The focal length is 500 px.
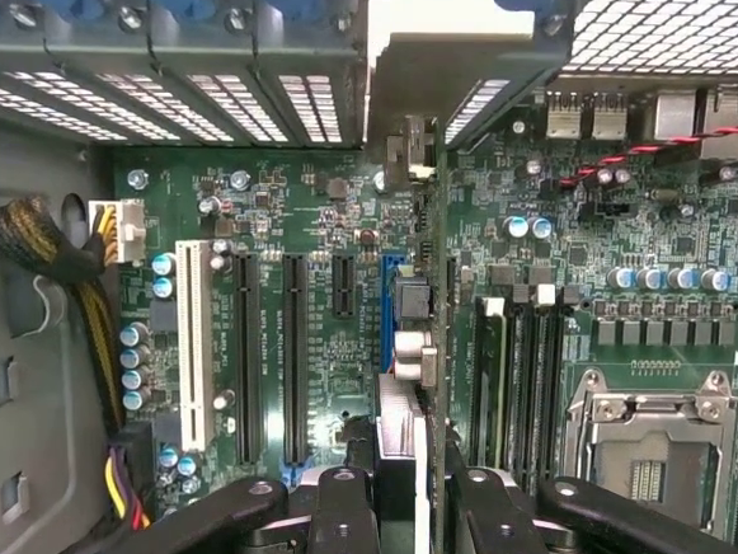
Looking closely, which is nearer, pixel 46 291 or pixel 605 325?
pixel 46 291

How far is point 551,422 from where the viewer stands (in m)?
0.21

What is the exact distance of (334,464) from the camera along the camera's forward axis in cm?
21.5

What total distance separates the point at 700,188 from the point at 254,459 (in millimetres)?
222

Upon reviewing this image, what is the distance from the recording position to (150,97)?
0.13 metres

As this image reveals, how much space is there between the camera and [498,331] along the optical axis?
18.6 centimetres

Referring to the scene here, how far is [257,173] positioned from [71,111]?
0.246ft

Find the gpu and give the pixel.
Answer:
(404, 389)

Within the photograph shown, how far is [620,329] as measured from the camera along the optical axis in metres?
0.21

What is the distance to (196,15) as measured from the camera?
9.4cm

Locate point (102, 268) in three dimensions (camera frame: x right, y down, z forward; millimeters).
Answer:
(-89, -3, 166)

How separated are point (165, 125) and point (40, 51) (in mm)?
66

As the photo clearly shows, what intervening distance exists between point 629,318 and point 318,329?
0.439 feet

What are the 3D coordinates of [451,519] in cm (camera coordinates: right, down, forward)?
(1.8, 5.2, 10.6)

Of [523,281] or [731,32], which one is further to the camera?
[523,281]

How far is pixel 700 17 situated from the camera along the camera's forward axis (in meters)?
0.13

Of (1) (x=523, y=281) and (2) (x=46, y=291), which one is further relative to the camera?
(1) (x=523, y=281)

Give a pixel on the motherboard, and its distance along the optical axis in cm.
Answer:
[322,234], 20.9 cm

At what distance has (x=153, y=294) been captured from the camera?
210mm
